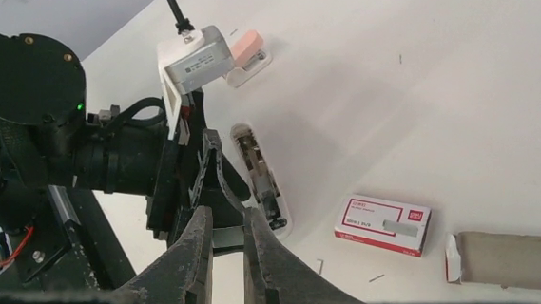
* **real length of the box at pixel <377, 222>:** 6.4 cm
